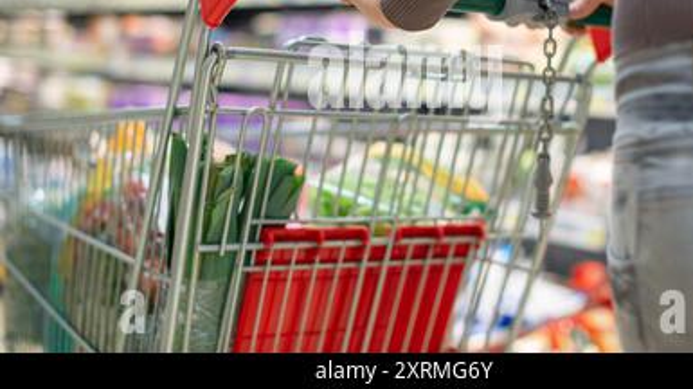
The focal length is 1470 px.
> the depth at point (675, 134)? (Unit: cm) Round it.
~130 cm
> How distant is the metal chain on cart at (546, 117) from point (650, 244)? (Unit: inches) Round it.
~17 in
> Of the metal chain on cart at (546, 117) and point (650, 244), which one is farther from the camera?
the metal chain on cart at (546, 117)
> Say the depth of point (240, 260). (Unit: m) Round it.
~1.85 m
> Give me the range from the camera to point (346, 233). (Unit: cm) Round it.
~196 cm
